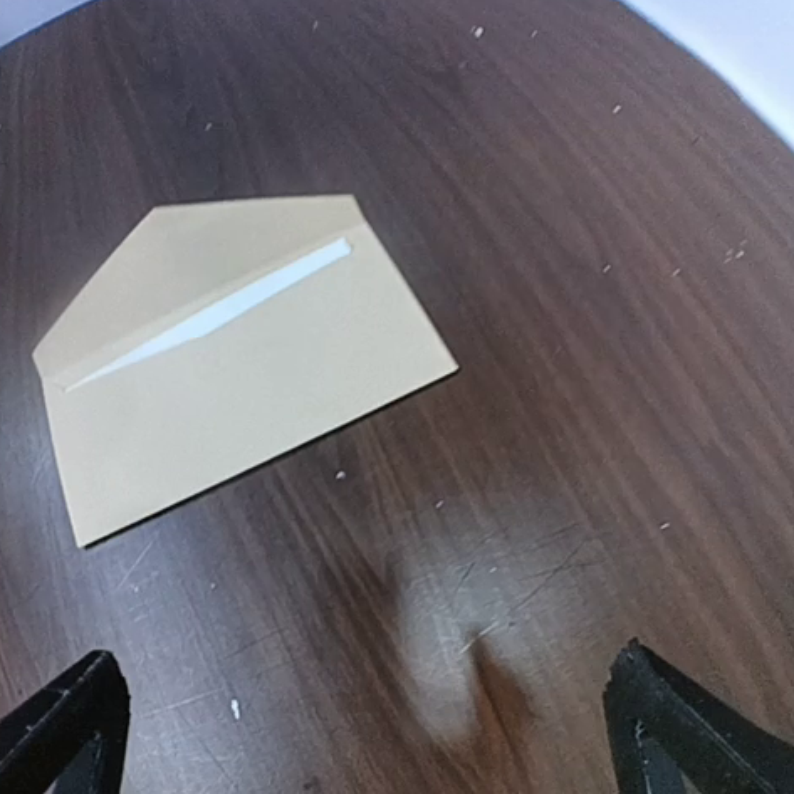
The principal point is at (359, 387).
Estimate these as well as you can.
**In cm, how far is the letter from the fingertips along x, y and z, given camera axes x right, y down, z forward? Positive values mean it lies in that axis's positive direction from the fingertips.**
(-8.1, -9.4, 22.2)

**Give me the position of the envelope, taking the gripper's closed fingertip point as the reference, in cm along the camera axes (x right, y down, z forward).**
(-4.9, -4.8, 19.9)

